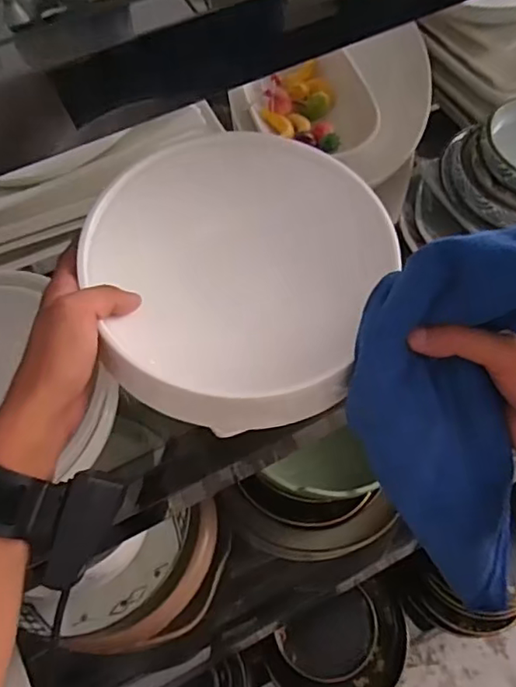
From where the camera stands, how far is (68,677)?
88.2 cm

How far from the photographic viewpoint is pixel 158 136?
0.671 metres

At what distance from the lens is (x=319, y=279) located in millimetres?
417

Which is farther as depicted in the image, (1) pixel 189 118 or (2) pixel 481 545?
(1) pixel 189 118

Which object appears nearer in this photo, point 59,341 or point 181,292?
point 59,341

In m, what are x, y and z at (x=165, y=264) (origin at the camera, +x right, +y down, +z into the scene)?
(-0.066, -0.056, 0.417)

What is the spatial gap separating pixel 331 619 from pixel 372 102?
3.087ft

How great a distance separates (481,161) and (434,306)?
1.039ft

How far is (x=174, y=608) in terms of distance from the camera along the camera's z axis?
0.709 m

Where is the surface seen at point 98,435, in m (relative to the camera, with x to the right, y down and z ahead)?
(-0.136, 0.079, 0.488)

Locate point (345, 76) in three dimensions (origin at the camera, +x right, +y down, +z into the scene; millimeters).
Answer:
(110, -338, 763)

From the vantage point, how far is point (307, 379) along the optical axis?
0.376m

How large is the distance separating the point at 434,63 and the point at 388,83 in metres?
0.080

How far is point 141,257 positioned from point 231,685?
98.3 cm

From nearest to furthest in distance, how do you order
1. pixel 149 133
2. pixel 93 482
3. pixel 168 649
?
pixel 93 482 < pixel 149 133 < pixel 168 649

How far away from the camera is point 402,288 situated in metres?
0.345

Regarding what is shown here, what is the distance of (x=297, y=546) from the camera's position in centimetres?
78.4

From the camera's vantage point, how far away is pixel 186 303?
40.7 centimetres

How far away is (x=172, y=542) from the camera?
66.0 centimetres

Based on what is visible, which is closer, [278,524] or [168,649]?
[278,524]

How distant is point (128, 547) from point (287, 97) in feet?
1.905

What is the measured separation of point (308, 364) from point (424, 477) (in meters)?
0.099

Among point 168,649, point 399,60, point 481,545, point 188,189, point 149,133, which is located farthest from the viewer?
point 168,649
